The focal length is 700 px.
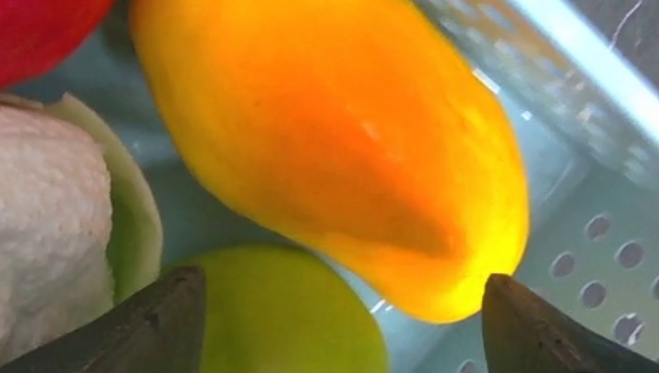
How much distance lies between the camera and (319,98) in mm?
132

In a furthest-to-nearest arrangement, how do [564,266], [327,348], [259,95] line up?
[564,266], [327,348], [259,95]

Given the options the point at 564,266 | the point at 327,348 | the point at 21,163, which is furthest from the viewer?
the point at 564,266

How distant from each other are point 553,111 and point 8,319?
13.6 centimetres

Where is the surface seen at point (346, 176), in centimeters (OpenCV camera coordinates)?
(0.4, -0.2, 13.7)

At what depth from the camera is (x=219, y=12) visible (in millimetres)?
131

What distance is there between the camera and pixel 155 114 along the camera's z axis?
18.0 cm

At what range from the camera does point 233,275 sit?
0.166m

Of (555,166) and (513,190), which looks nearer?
(513,190)

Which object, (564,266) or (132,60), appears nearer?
(132,60)

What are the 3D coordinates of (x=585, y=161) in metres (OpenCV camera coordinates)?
(0.077, -0.007, 0.206)

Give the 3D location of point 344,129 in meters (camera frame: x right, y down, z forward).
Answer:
(0.003, -0.011, 0.134)

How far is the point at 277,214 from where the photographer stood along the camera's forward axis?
5.81 inches

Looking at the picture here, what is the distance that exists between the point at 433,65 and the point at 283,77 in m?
0.031

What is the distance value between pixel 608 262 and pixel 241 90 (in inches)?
4.60

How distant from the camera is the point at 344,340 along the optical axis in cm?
16.6

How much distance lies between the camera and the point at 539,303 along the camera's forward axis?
119 millimetres

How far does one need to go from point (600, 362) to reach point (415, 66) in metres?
0.069

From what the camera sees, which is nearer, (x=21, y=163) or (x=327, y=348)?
(x=21, y=163)

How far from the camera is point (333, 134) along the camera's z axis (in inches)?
5.28

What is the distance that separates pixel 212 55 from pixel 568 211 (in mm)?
126

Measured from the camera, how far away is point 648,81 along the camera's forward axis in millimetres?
208

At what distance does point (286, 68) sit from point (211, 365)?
0.224 ft
